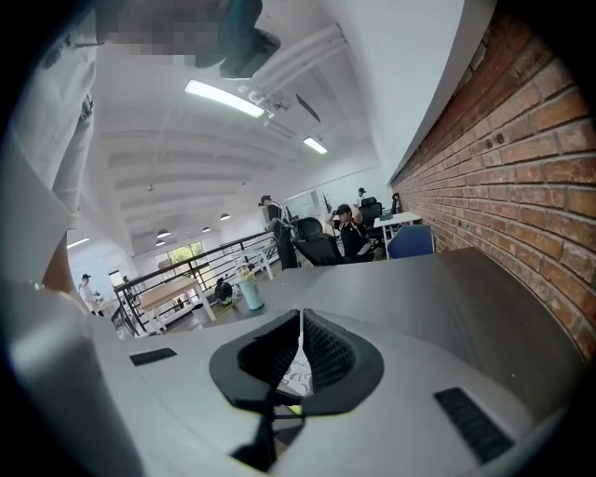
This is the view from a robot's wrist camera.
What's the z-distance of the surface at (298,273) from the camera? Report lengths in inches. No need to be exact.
37 in
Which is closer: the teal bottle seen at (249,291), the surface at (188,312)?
The teal bottle seen at (249,291)
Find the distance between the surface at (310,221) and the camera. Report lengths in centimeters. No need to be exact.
112 cm
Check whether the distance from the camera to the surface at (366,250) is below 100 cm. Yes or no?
No
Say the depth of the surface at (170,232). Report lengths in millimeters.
4265 mm
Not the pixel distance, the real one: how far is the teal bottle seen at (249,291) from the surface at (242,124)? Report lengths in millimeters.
3513 mm
